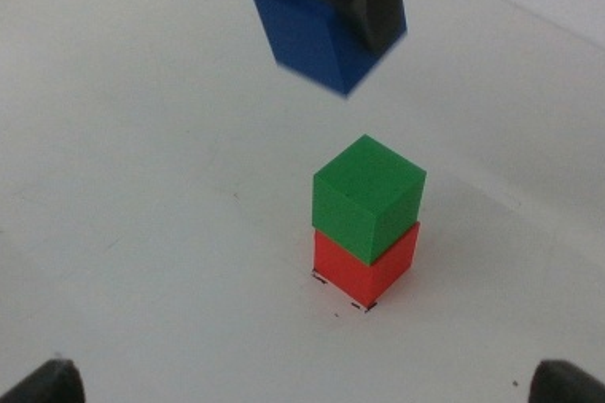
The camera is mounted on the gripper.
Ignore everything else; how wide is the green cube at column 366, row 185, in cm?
6.7 cm
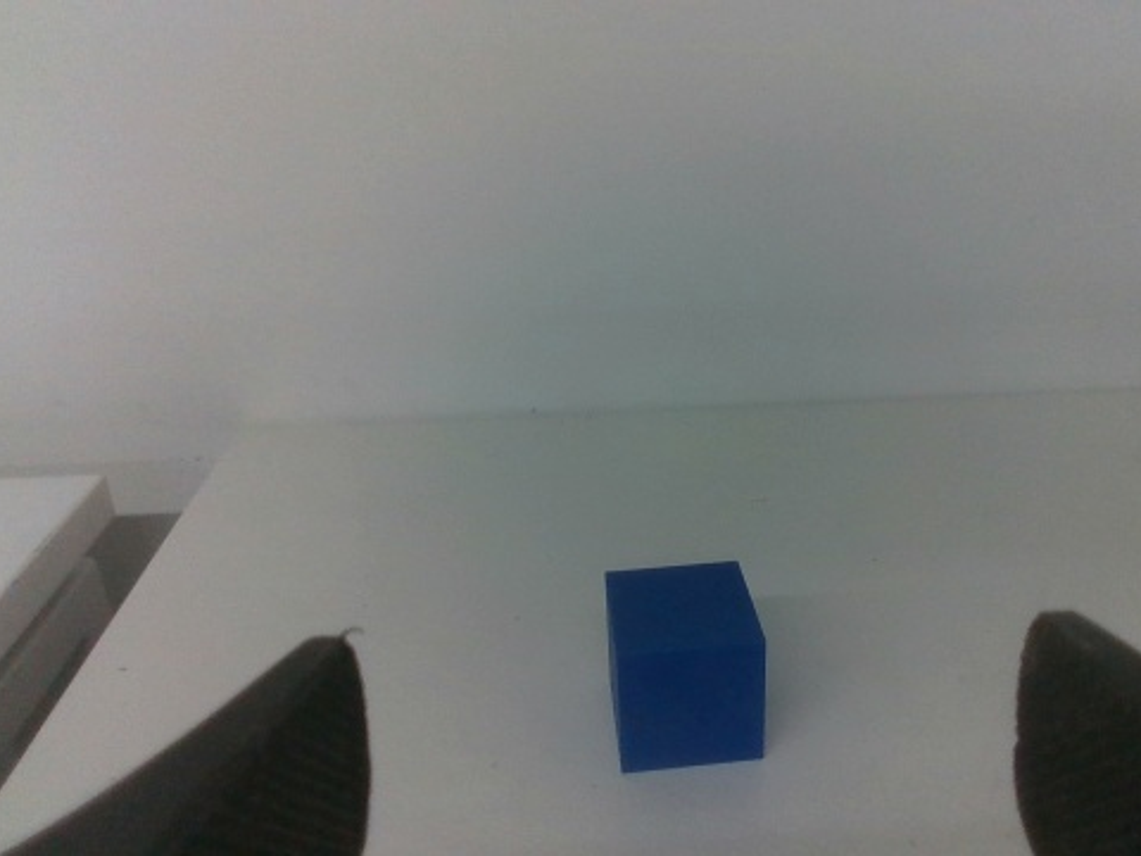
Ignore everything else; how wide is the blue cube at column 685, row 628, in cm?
5.0 cm
